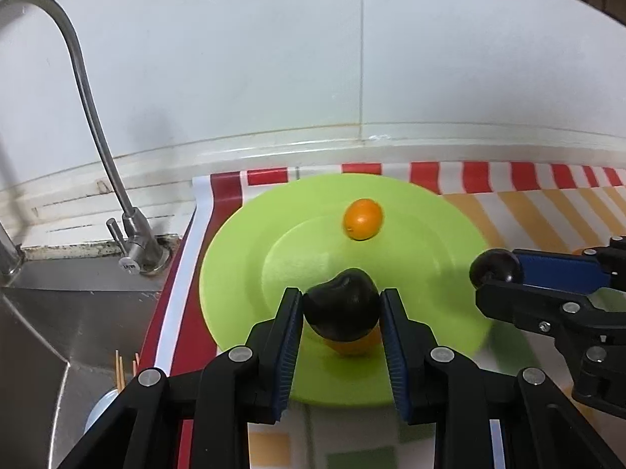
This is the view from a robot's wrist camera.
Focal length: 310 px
<question>Judging by the image, how wide do you think the dark plum is? Round it. Reply in plain English.</question>
<answer>Width-wise, the dark plum comes in at 3 cm.</answer>
<question>How far off is the dark plum from whoever took this picture? Round it. Reply in plain English.</question>
<answer>Along the camera's viewing axis, the dark plum is 11 cm out.</answer>
<question>Of the curved faucet and the green plate, which has the smaller depth? Reply in plain English.</question>
<answer>Comparing the curved faucet with the green plate, the nearer to the camera is the curved faucet.</answer>
